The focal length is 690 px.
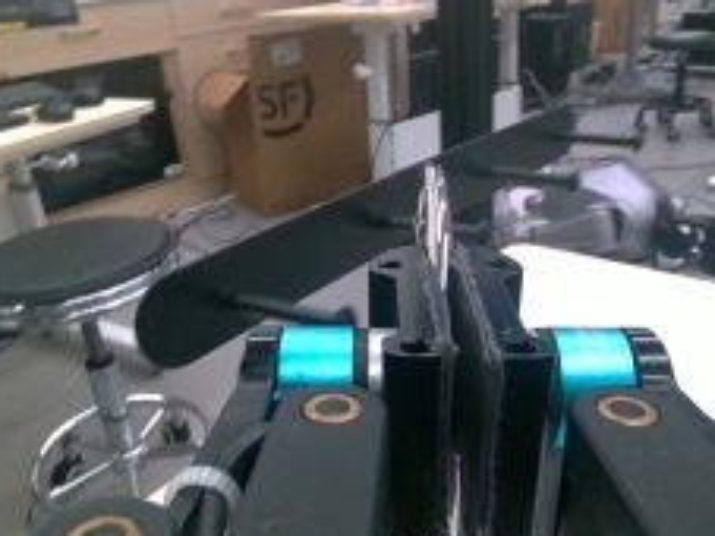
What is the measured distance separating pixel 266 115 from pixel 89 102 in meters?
1.022

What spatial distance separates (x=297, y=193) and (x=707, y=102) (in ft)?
6.769

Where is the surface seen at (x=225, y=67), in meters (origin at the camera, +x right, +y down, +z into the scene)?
(-0.507, -0.767, 2.683)

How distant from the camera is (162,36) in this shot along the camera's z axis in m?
2.503

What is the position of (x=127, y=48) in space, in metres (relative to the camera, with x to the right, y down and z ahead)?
(-0.795, -0.756, 2.424)

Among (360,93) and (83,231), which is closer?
(83,231)

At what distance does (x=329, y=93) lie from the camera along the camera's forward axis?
2.549 meters

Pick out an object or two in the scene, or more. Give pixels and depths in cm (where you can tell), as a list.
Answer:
- crossbar (310, 266): 19.9 cm
- ring (436, 206)

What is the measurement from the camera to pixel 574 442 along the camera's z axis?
72 mm

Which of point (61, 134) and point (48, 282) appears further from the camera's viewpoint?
point (61, 134)

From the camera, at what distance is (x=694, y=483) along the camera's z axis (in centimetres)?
6.1

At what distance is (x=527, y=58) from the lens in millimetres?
3906

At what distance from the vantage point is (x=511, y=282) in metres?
0.101

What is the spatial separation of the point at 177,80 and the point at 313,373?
267.7 centimetres

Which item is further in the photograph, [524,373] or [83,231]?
[83,231]

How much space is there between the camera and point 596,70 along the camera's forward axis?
433.6cm

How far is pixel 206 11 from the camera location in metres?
2.597

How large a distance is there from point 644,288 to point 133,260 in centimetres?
71.3
